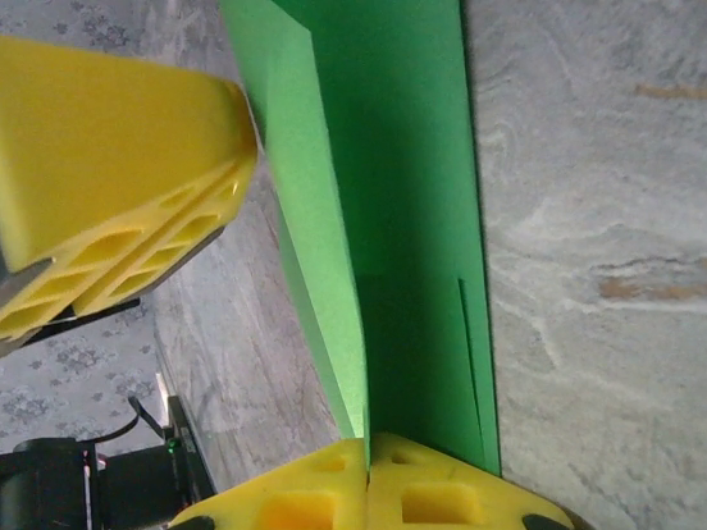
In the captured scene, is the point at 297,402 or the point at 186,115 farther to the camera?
the point at 297,402

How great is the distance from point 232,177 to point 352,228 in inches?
0.97

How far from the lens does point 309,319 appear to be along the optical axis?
133 mm

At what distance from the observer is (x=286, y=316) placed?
0.168 meters

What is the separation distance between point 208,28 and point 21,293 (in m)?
0.197

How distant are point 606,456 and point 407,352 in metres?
0.036

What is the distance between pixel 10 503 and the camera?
0.337m

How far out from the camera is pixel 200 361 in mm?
345

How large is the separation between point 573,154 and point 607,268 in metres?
0.015

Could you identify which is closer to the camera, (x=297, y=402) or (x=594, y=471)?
(x=594, y=471)

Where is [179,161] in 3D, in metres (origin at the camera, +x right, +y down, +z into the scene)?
(-0.028, -0.017, 0.082)

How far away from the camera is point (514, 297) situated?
0.239 ft

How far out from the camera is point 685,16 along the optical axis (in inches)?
1.91

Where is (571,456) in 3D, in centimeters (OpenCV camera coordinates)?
(2.9, 2.6, 6.5)

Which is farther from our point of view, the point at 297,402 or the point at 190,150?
the point at 297,402

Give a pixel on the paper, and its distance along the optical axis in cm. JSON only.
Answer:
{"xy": [387, 182], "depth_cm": 8.6}

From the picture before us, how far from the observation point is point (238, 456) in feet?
0.845

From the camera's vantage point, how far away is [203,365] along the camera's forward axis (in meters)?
0.341
